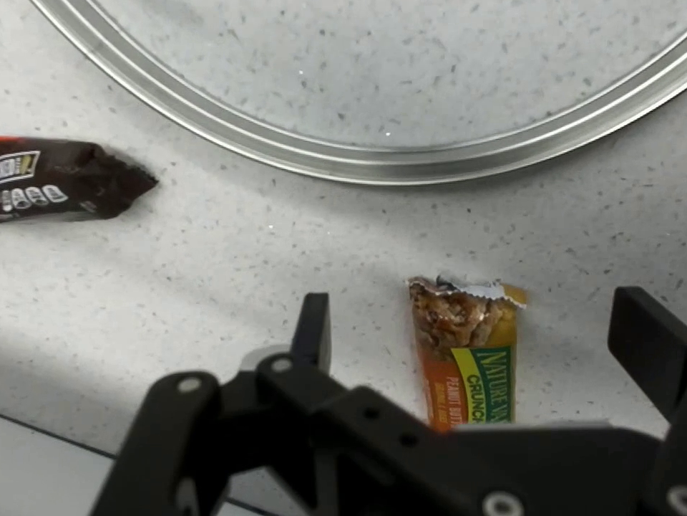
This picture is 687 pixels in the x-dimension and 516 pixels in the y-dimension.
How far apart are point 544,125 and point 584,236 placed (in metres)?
0.051

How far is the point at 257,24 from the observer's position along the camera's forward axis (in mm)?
183

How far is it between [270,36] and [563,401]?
21.6cm

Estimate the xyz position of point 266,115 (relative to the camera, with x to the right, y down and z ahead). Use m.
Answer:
(-0.029, -0.055, 0.201)

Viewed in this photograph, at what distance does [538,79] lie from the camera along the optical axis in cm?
17.6

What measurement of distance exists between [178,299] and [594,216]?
194 millimetres

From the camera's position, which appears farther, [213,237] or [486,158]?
[213,237]

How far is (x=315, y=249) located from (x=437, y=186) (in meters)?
0.062

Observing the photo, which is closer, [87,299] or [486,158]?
[486,158]

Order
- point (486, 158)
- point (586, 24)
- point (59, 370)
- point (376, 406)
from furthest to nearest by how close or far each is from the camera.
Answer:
point (59, 370)
point (486, 158)
point (586, 24)
point (376, 406)

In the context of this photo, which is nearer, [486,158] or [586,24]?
[586,24]

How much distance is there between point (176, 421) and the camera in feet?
0.318

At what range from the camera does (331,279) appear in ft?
0.787

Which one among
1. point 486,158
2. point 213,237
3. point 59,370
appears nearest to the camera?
point 486,158

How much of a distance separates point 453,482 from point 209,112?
163 millimetres

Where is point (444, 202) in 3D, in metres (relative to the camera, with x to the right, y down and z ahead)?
(0.041, -0.022, 0.209)

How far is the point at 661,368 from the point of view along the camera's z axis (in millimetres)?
128

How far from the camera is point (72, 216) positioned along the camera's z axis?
0.218 m

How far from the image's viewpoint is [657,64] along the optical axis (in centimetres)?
16.7

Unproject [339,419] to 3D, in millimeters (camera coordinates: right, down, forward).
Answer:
(-1, 27, 90)

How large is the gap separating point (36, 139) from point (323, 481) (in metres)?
0.188

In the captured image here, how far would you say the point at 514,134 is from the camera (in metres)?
0.188

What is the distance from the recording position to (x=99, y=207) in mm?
214
